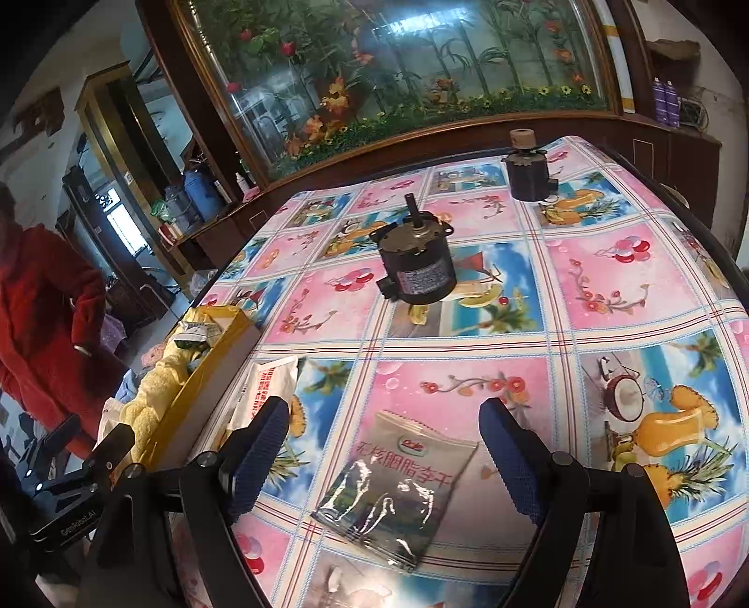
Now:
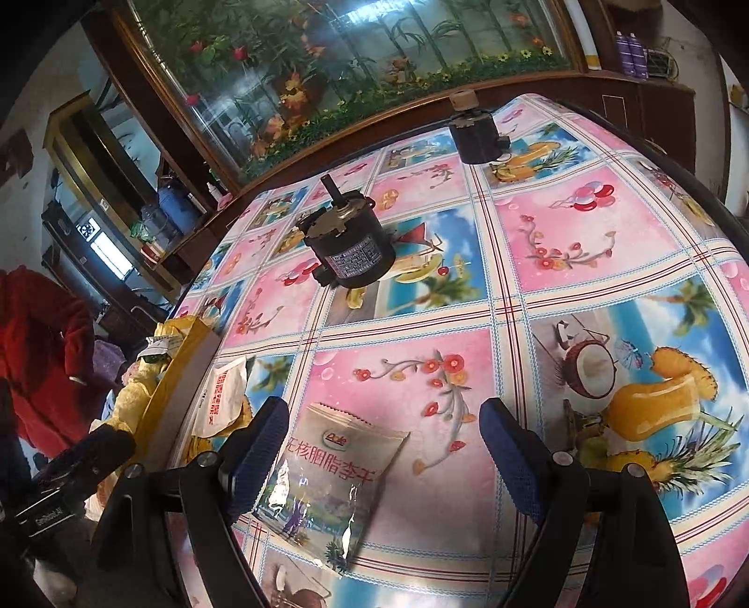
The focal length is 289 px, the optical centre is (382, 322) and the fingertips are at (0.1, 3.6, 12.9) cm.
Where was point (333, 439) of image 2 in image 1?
[409, 445]
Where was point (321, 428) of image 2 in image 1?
[395, 434]
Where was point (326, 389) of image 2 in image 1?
[391, 397]
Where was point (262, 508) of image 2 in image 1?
[323, 510]
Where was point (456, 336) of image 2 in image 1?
[518, 361]
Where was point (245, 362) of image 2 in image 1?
[297, 362]
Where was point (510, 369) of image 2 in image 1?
[564, 393]
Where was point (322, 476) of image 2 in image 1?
[398, 479]
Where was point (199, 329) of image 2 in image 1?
[241, 320]
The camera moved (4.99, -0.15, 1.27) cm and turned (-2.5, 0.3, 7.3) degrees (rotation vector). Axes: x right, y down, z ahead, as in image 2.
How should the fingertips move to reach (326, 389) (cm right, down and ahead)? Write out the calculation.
Match in image 1: (391, 397)
Lens distortion: small
With the camera's turn undone = (391, 397) rotated by (2.5, -0.3, -7.3) degrees = (398, 382)
Parallax in x = 398 - 326 = 72 px
Pixels from centre = 398 - 382 = 16 px
Depth = (focal length × move right - pixels from centre × move ahead) / parallax = (289 × 4.99 - 16 × 1.27) / 72 = (1442.11 - 20.32) / 72 = 1421.79 / 72 = 19.7 cm
Right of the camera ≈ -4.0 cm
Down from the camera ≈ 4.7 cm
From the fingertips = (right, down, depth) - fingertips = (-4.0, 4.7, 19.7) - (0.1, 3.6, 12.9) = (-4.1, 1.1, 6.8) cm
Between the fingers? no
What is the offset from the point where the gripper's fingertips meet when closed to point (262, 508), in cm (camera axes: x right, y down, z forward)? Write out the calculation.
Match in image 1: (323, 510)
Lens distortion: too large to triangulate
Depth ≈ 13.6 cm
Right of the camera ≈ -7.2 cm
Down from the camera ≈ 11.2 cm
From the fingertips = (right, down, depth) - fingertips = (-7.2, 11.2, 13.6) - (0.1, 3.6, 12.9) = (-7.3, 7.6, 0.7) cm
Between the fingers? no
